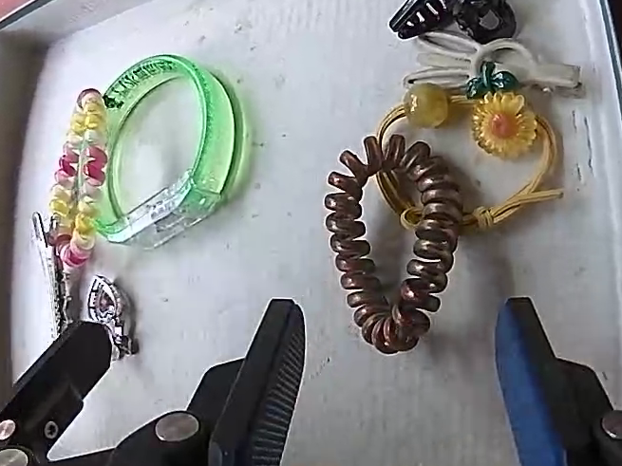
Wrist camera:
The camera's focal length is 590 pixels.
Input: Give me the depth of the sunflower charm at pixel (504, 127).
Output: 15.9 centimetres
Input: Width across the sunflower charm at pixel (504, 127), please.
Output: 1.7 centimetres
